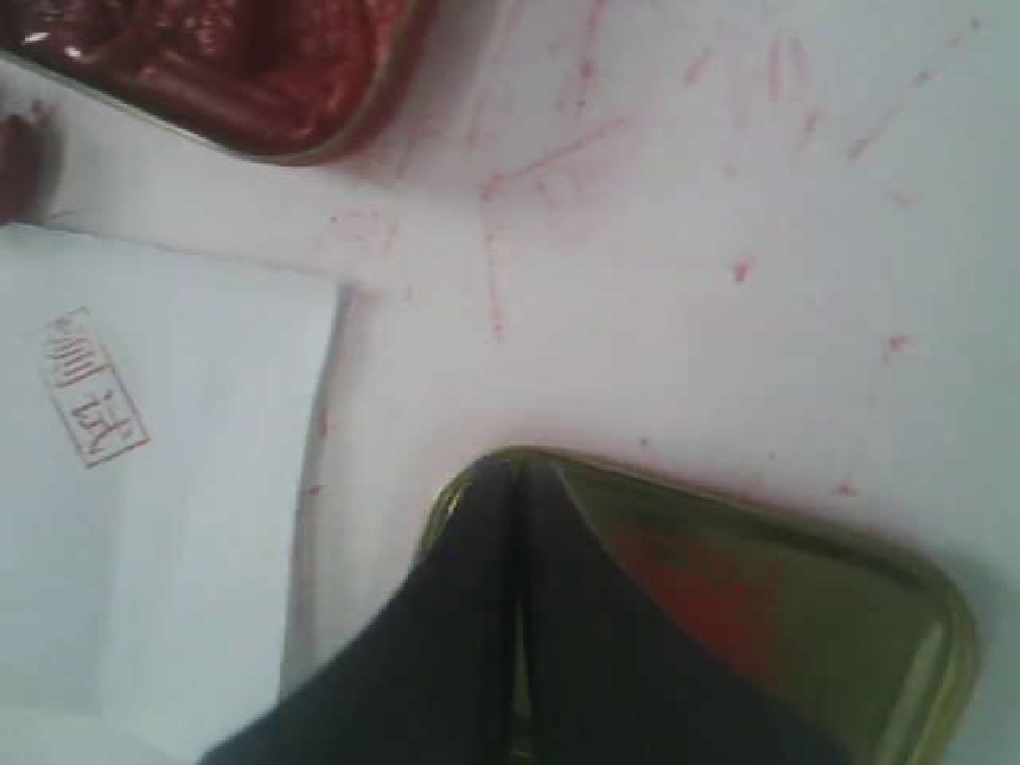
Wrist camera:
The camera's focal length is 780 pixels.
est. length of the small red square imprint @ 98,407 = 3.9 centimetres
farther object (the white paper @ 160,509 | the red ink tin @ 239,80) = the white paper
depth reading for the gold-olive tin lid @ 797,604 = 18.2 centimetres
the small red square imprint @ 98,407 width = 2.1 centimetres
